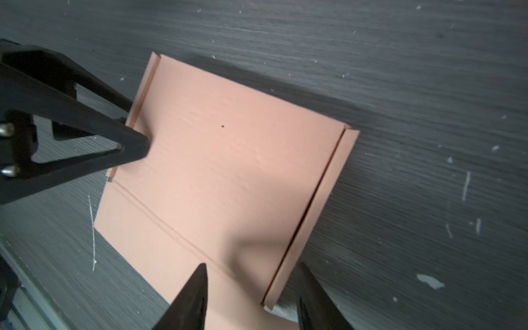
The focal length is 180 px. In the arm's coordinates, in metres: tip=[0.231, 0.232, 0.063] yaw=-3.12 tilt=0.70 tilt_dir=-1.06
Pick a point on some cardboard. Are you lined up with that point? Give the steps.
Cardboard: at (222, 198)
Going straight down, the gripper lands at: (255, 266)
Gap right in the picture ≈ -0.020 m
Gap up in the picture ≈ 0.034 m
Picture right, in the arm's axes = (cos(yaw), sin(yaw)) = (cos(-3.12), sin(-3.12)) = (-1.000, -0.022)
Picture up, in the arm's axes = (-sin(yaw), cos(yaw)) = (0.022, -1.000)
Move = gap right * picture right + gap up * picture up = -0.020 * (-1.000, -0.022) + 0.034 * (0.022, -1.000) = (0.021, -0.034) m
Target = tip + move = (0.231, 0.232) + (0.021, -0.034) = (0.252, 0.198) m
Length of the move = sqrt(0.021^2 + (-0.034)^2) = 0.040 m
Lined up (within 0.02 m)? 0.040 >= 0.02, so no
